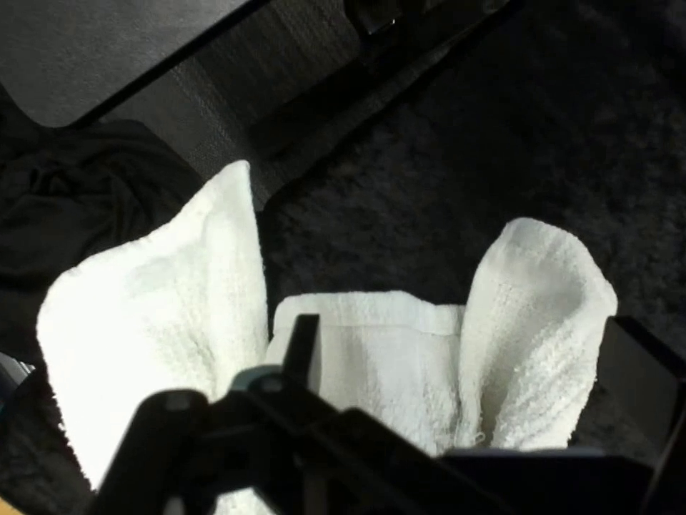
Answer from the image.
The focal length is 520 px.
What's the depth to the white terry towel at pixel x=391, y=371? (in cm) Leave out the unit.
21.8
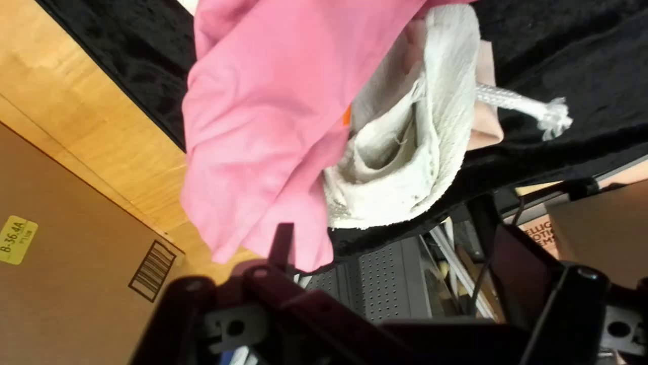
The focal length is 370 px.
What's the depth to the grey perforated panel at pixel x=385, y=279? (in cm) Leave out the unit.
124.6
